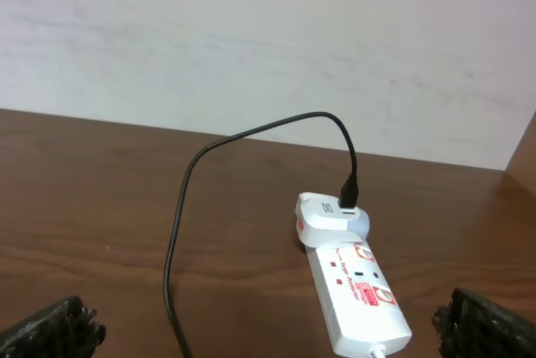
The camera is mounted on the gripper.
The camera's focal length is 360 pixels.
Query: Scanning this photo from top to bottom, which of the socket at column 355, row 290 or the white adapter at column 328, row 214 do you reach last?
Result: The socket
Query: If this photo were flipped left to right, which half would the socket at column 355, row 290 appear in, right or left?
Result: Left
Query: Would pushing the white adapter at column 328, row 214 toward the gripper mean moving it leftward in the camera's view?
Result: Yes
